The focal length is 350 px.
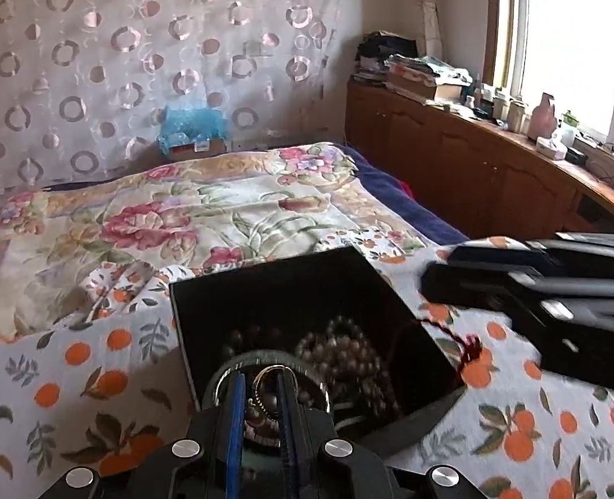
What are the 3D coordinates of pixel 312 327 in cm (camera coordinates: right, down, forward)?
(0.4, 5.6, 24.4)

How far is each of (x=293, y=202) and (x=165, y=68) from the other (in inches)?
48.05

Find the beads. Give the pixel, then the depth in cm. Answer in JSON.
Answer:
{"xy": [352, 358], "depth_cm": 20.0}

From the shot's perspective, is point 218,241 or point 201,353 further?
point 218,241

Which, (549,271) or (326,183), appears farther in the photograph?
(326,183)

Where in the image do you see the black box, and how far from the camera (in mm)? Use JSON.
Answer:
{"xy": [319, 279], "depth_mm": 236}

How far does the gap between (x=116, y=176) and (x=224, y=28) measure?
1.035 m

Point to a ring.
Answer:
(269, 380)

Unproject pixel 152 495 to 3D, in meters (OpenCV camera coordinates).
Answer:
(-0.030, 0.048, 0.050)

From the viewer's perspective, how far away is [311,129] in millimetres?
2091

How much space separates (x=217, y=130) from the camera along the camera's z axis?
1787 mm

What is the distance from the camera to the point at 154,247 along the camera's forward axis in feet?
2.639

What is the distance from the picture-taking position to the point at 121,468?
0.475 ft

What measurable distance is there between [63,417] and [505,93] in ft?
6.525

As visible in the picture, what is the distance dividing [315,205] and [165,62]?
127.7cm

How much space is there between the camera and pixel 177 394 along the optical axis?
7.60 inches

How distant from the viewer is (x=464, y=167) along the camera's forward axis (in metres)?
1.440

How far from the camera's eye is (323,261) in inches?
9.18

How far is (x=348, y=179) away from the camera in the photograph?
1233mm

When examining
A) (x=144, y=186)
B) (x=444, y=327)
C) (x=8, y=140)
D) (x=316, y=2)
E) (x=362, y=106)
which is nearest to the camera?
(x=444, y=327)
